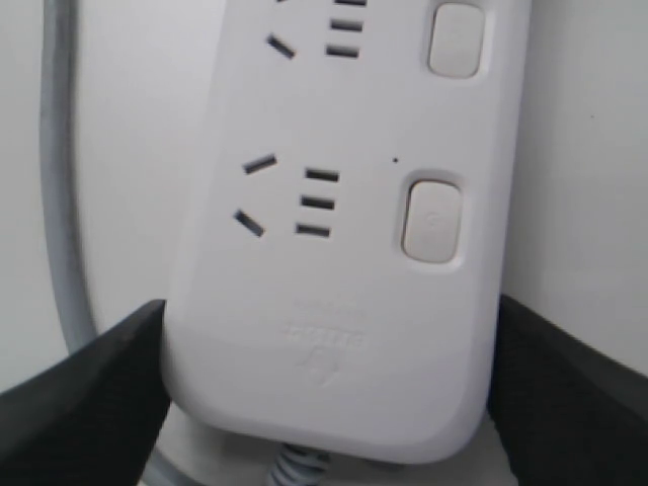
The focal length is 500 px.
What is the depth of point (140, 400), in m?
0.100
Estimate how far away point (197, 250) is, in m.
0.105
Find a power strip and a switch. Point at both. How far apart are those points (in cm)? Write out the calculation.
Power strip: at (331, 311), depth ≈ 10.1 cm
Switch: at (430, 238), depth ≈ 10.3 cm
Difference in the image plane ≈ 2.5 cm
Depth difference = 10.3 − 10.1 = 0.2 cm
Total distance = √(difference in the image plane² + depth difference²) = √(2.5² + 0.2²) = 2.5 cm
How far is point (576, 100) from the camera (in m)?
0.141
